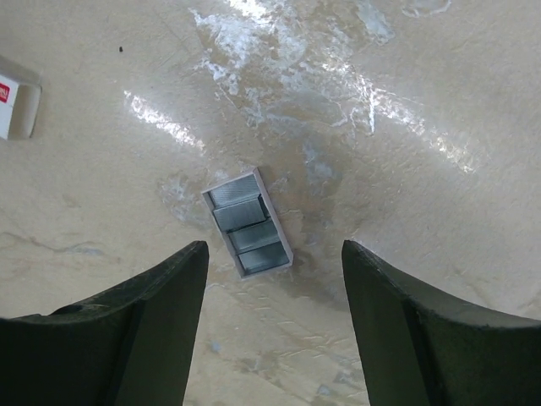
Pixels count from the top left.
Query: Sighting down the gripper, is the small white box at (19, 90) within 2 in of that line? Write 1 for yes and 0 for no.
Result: 0
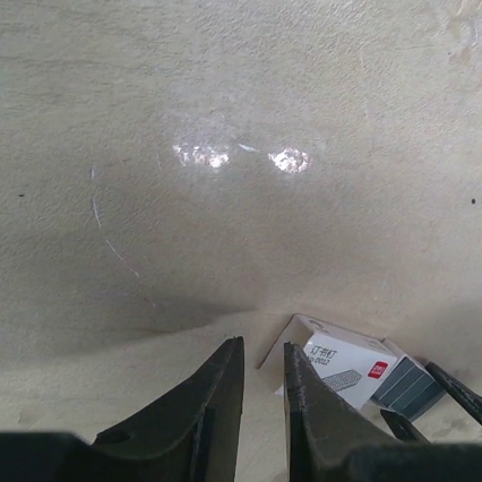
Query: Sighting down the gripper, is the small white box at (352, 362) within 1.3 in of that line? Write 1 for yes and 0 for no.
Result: 0
